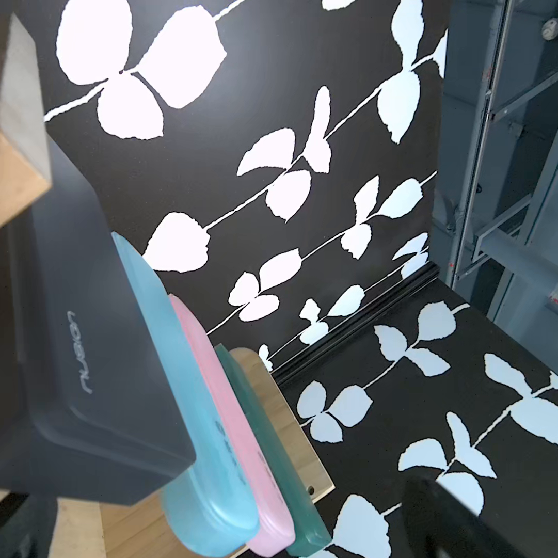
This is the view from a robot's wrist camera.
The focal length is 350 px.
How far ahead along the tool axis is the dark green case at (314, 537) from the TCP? Around 10.2cm
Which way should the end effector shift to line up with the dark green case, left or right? Right
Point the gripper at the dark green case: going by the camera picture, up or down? Down
